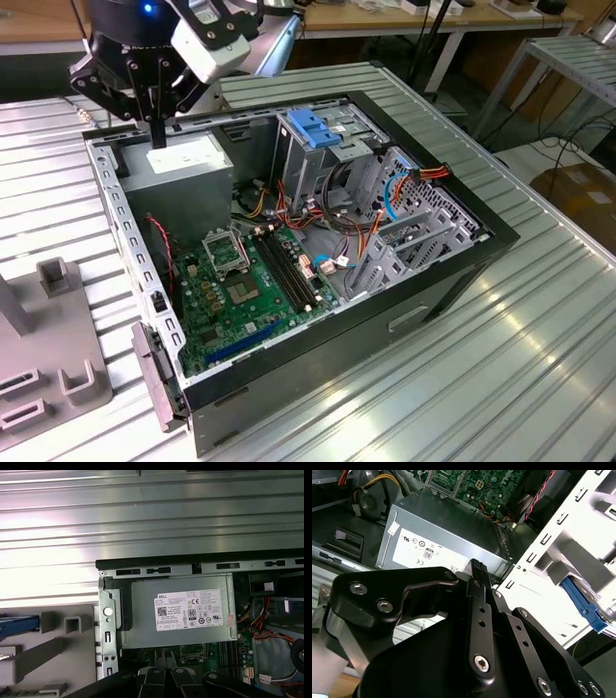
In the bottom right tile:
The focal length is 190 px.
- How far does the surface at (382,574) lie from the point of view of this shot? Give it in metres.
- It's about 0.087 metres away.
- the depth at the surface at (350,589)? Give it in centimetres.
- Close to 7.1 centimetres.
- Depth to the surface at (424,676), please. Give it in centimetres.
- 5.9 centimetres.
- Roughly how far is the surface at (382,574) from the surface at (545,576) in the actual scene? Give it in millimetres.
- That's roughly 375 millimetres.
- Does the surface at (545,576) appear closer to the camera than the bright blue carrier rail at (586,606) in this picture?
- no
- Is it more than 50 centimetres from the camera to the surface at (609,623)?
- no
